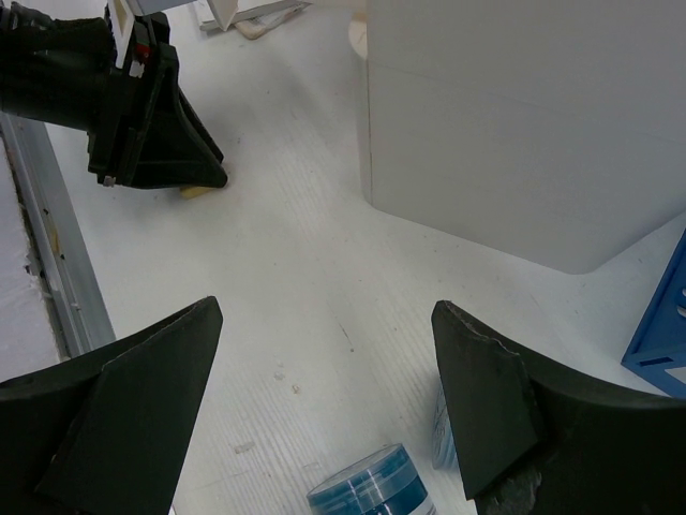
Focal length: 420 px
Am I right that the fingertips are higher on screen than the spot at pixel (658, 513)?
Yes.
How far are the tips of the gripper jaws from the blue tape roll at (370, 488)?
12.1 centimeters away.
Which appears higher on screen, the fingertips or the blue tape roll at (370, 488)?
The fingertips are higher in the shot.
